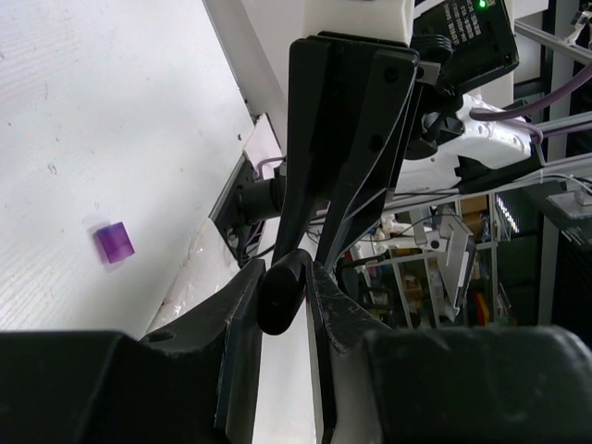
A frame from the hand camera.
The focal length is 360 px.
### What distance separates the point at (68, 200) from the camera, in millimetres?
~285mm.

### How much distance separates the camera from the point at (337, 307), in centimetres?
~9.3cm.

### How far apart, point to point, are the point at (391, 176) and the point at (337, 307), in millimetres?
~154mm.

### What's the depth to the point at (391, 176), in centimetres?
~22.9cm.

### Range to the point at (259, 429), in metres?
~0.505m.

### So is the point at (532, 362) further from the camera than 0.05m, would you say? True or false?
False.

